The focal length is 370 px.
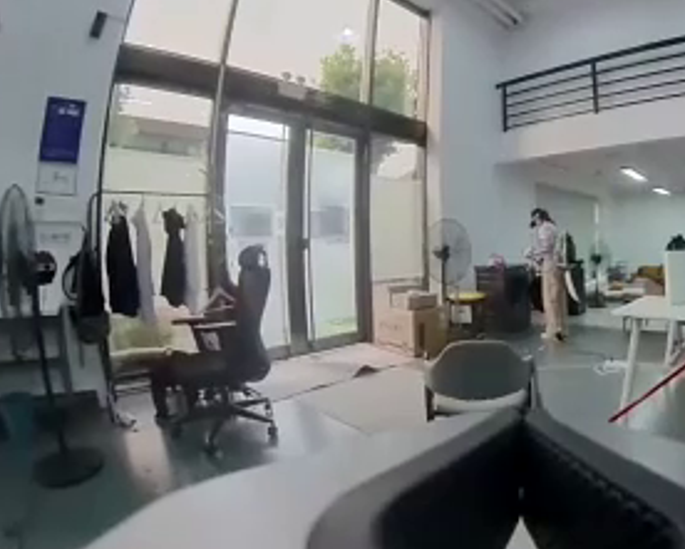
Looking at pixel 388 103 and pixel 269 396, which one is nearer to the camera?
pixel 269 396

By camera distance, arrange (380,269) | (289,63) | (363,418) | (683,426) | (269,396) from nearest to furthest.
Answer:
(683,426), (363,418), (269,396), (289,63), (380,269)

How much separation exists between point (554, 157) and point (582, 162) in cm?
48.8

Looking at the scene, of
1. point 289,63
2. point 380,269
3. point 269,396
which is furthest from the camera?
point 380,269

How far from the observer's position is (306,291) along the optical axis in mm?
3926

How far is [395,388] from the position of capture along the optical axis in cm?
287.3

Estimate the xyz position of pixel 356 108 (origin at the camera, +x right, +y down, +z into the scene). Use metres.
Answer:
(0.060, -1.796, 4.020)

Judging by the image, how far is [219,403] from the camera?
8.258ft

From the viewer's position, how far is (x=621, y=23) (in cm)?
317.7

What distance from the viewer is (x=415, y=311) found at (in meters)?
3.620

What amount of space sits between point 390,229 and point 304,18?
8.136 ft

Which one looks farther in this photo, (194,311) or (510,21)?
(510,21)

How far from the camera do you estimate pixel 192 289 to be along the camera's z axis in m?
2.916

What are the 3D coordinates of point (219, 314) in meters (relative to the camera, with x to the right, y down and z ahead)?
(-0.816, 0.262, 2.685)

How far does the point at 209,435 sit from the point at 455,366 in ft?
5.111

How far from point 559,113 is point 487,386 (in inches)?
168.95

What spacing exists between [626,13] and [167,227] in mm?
5465

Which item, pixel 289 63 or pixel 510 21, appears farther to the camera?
pixel 510 21

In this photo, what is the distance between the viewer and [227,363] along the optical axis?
2.346 meters

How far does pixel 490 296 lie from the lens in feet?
13.701

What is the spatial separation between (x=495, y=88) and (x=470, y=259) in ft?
8.678

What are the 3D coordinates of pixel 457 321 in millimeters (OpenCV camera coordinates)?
(1213, 535, 4007)

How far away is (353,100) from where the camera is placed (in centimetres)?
398.1
